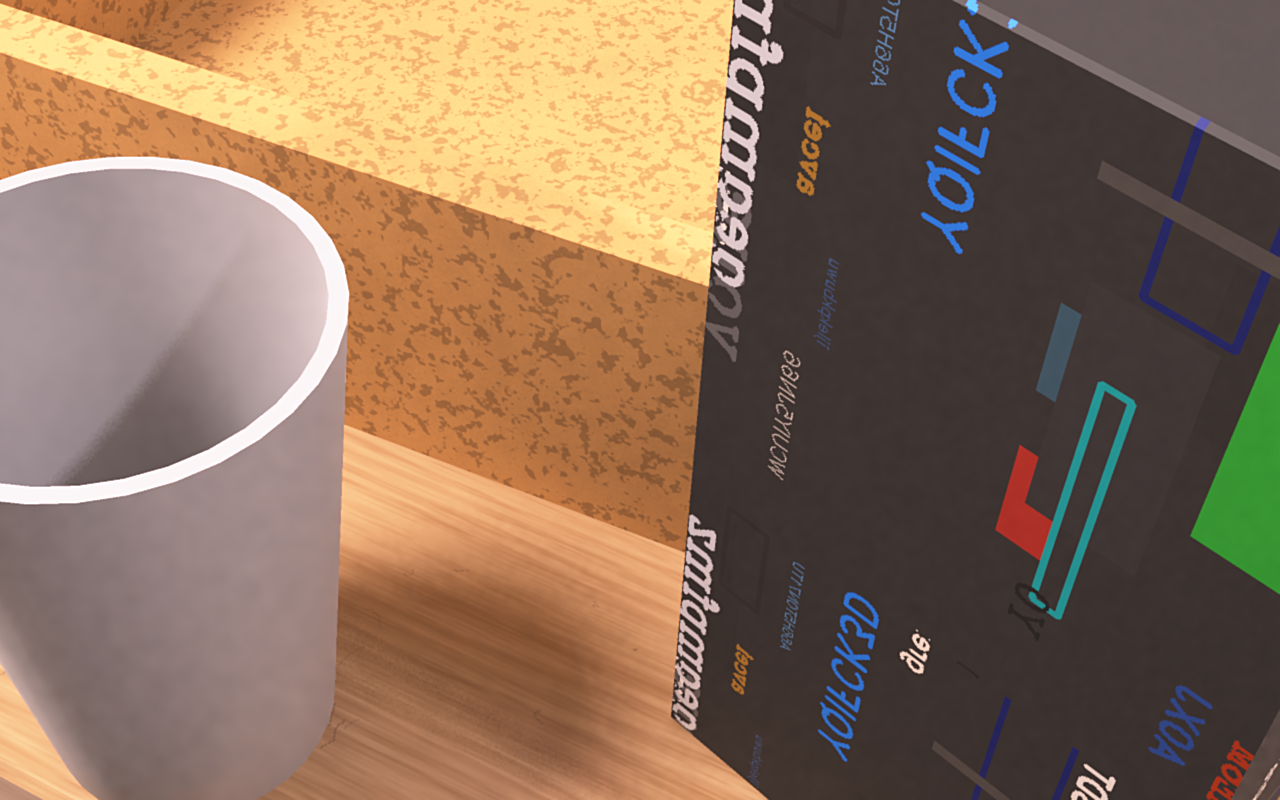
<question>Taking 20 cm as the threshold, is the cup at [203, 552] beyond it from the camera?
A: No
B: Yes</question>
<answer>B</answer>
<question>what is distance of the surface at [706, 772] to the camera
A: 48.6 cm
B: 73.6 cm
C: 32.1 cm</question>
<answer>C</answer>
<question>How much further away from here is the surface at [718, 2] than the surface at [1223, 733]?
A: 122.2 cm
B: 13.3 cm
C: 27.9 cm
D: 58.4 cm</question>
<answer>C</answer>
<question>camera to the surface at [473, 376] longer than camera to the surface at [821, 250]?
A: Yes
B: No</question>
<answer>A</answer>
